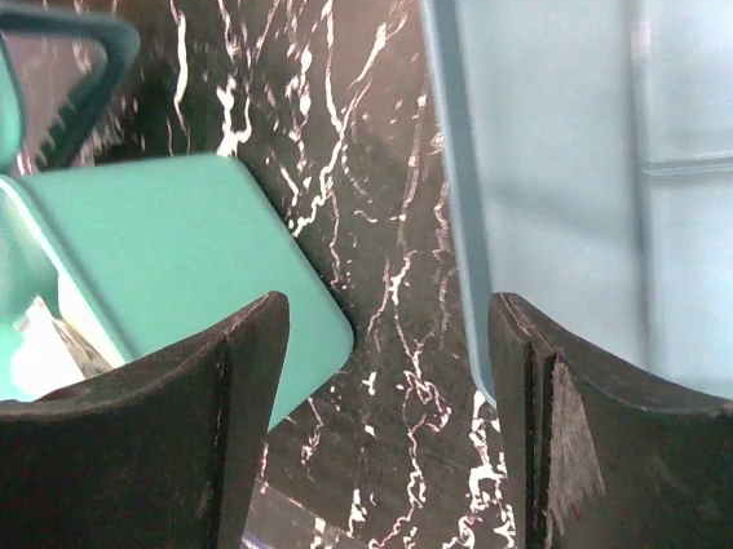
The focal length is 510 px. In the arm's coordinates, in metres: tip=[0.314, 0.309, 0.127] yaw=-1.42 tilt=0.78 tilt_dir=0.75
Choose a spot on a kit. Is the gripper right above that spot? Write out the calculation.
Kit: at (168, 239)
Spot straight below the gripper: (500, 229)
Gap right in the image ≈ -0.131 m
Gap up in the image ≈ -0.003 m
Image right, in the arm's axes = (cos(yaw), sin(yaw)) = (cos(-1.42), sin(-1.42)) = (0.150, -0.989)
Image up, in the arm's axes = (-sin(yaw), cos(yaw)) = (0.989, 0.150)
Move = gap right * image right + gap up * image up = -0.131 * (0.150, -0.989) + (-0.003) * (0.989, 0.150) = (-0.023, 0.129) m
Target = tip + move = (0.314, 0.309) + (-0.023, 0.129) = (0.291, 0.438) m
Length of the move = sqrt((-0.023)^2 + 0.129^2) = 0.131 m
Lined up (within 0.02 m)? 0.131 >= 0.02, so no
